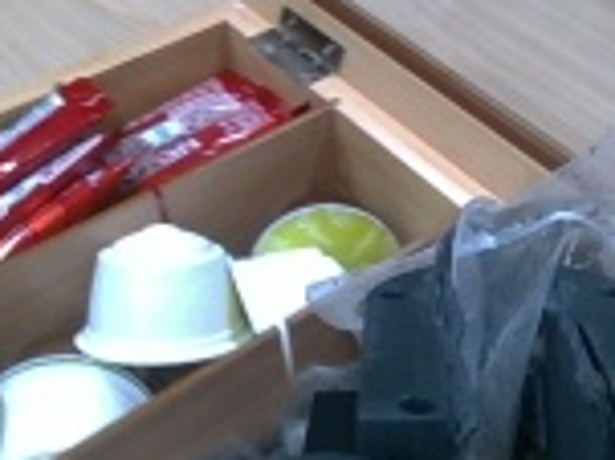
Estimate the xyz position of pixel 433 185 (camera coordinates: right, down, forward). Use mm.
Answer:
(40, -14, 278)

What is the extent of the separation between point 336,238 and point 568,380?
207 millimetres

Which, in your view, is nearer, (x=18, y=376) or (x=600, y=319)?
(x=600, y=319)

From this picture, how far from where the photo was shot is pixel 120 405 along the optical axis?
25.7 cm

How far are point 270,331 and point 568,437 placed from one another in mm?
161

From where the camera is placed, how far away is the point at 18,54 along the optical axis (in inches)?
18.71

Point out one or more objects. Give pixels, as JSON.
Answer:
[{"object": "clear-wrapped packet", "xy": [555, 225]}]

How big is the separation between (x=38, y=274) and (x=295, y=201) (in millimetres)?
90

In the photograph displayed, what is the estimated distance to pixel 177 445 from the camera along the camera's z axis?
239 millimetres

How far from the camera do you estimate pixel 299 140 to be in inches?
12.11

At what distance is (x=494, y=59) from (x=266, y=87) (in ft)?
0.284

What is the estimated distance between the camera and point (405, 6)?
34.4 cm

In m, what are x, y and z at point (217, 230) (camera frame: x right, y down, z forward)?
(-0.029, 0.000, 0.305)

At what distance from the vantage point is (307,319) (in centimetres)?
24.5

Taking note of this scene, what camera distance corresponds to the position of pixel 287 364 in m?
0.249

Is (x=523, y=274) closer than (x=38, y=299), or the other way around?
(x=523, y=274)

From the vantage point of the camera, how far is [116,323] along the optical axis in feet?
0.859

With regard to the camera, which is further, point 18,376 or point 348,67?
point 348,67
